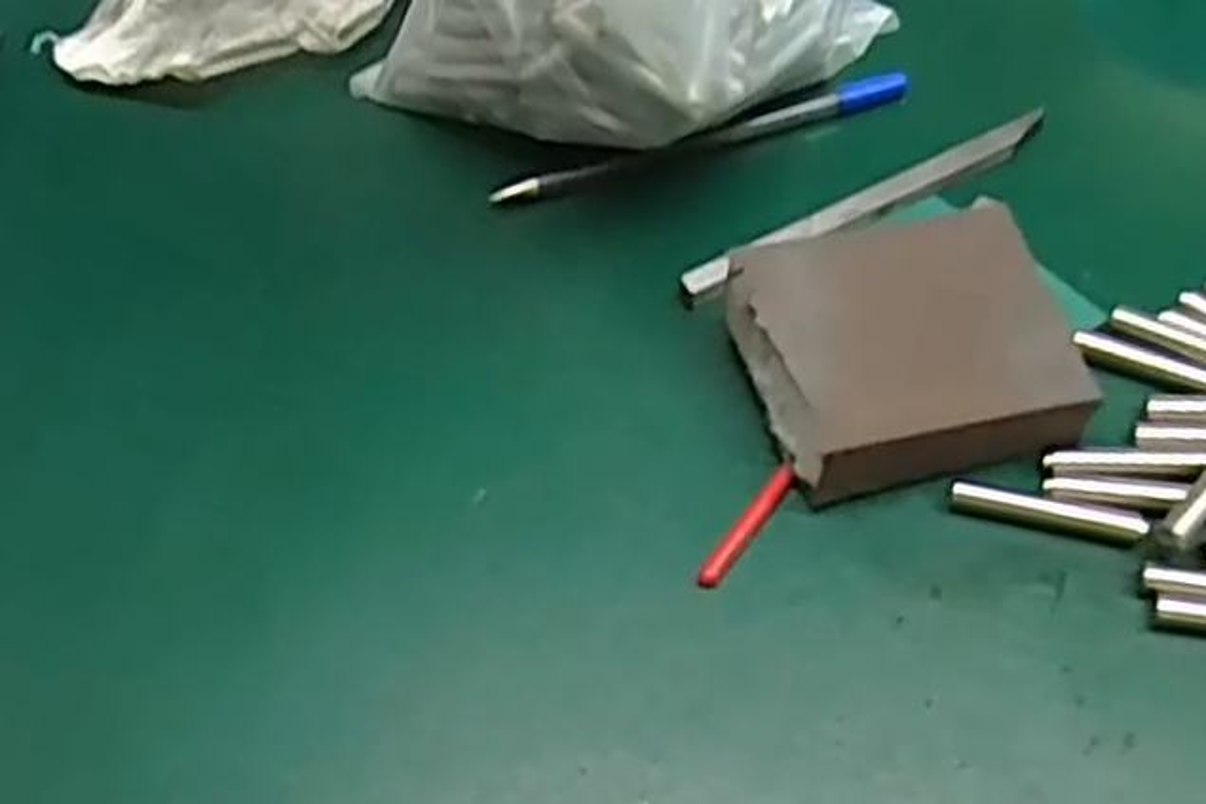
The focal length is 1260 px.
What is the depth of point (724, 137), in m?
0.405
